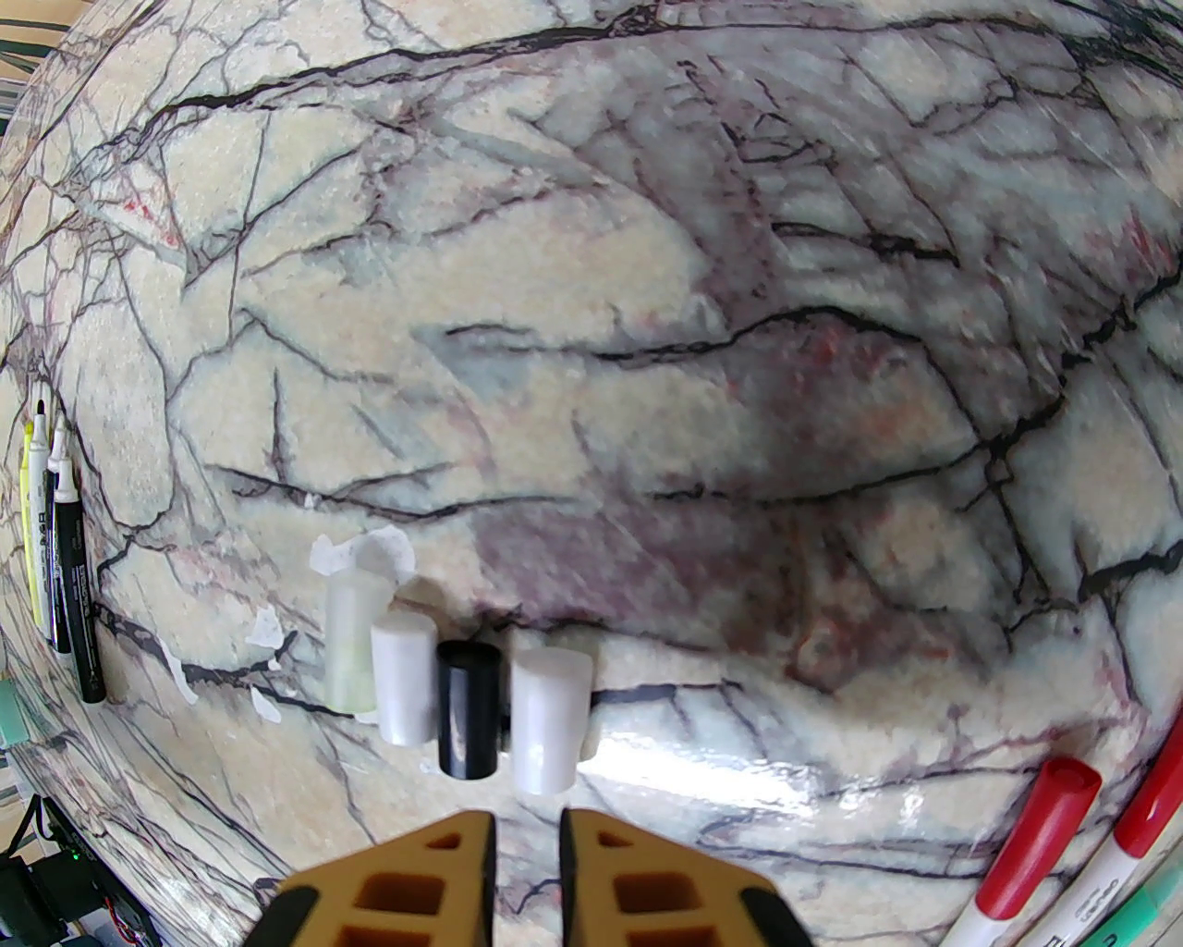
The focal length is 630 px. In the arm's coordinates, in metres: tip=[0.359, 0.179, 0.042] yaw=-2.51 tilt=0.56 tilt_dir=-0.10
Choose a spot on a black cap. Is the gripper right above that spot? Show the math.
Black cap: at (468, 708)
Where the gripper would land: (626, 687)
Offset right in the picture ≈ -0.031 m
Offset up in the picture ≈ -0.006 m
Picture right, in the arm's axes = (cos(yaw), sin(yaw)) = (cos(-2.51), sin(-2.51)) = (-0.807, -0.590)
Picture up, in the arm's axes = (-sin(yaw), cos(yaw)) = (0.590, -0.807)
Move = offset right × picture right + offset up × picture up = -0.031 × (-0.807, -0.590) + (-0.006) × (0.590, -0.807) = (0.021, 0.023) m
Goal = tip + move = (0.359, 0.179) + (0.021, 0.023) = (0.380, 0.202) m
Length of the move = √(0.021² + 0.023²) = 0.031 m
Lined up (within 0.02 m)? 0.031 ≥ 0.02, so no
